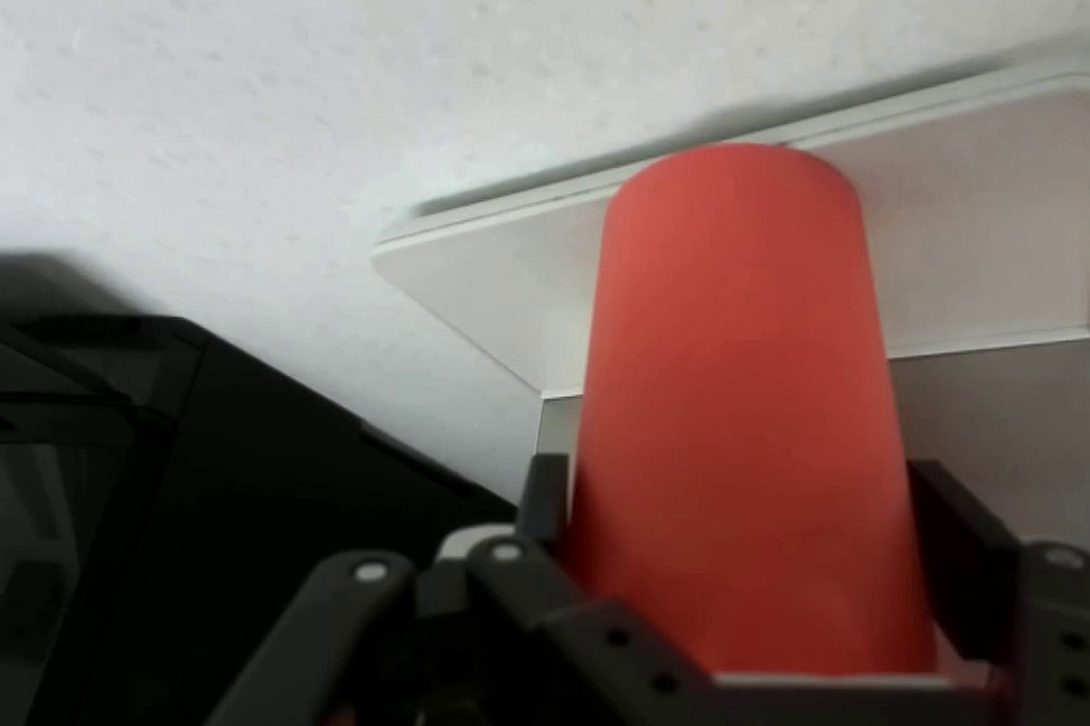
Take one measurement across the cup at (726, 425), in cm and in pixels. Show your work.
Actual span ≈ 6.3 cm
Edges: (576, 450), (893, 398)
Span in the image = √((893 - 576)² + (450 - 398)²) = 321 px
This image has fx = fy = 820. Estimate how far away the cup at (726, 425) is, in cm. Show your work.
Depth = focal length × actual span / span in the image = 820 × 6.3 / 321 = 16.1 cm
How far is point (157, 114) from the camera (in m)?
0.220
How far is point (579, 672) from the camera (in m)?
0.088
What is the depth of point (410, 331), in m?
0.317
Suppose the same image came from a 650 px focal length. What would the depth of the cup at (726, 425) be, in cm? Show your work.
Depth = focal length × actual span / span in the image = 650 × 6.3 / 321 = 12.8 cm
